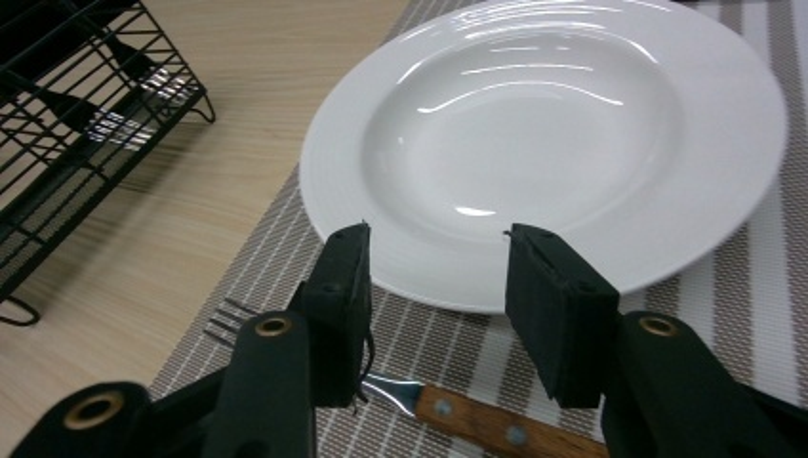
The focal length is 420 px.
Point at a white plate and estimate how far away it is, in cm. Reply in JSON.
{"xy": [576, 119], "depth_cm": 22.4}
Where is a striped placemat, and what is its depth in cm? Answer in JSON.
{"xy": [736, 296], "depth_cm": 15.6}
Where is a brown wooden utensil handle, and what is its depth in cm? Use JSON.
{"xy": [504, 432], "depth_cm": 14.2}
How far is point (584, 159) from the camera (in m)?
0.21
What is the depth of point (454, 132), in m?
0.24
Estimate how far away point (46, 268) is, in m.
0.29
